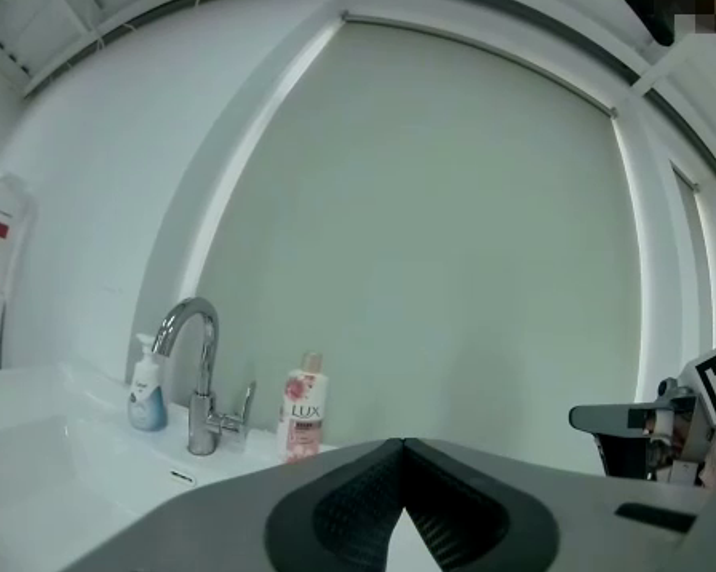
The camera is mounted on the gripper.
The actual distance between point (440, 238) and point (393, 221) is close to 13.1 cm.
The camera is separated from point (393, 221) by 63.7 cm.
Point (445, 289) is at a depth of 58.4 cm.
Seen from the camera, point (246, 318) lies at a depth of 59.2 cm.
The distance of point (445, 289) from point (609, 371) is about 64.5 cm.
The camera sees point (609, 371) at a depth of 49.4 cm.
